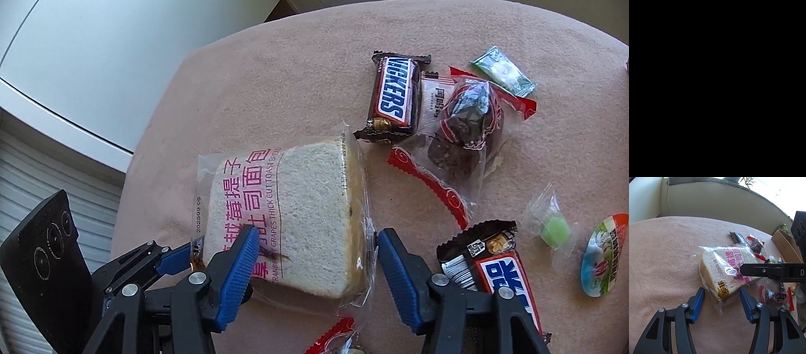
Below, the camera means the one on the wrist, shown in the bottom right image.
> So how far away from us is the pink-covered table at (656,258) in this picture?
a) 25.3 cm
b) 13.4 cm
b) 13.4 cm
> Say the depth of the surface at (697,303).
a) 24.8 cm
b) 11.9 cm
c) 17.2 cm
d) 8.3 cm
d) 8.3 cm
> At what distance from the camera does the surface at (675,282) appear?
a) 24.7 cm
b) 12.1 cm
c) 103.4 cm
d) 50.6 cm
b) 12.1 cm
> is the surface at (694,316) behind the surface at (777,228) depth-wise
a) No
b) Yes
a) No
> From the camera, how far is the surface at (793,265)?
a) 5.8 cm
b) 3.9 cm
a) 5.8 cm
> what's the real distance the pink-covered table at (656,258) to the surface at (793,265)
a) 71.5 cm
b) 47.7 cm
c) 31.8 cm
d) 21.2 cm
d) 21.2 cm
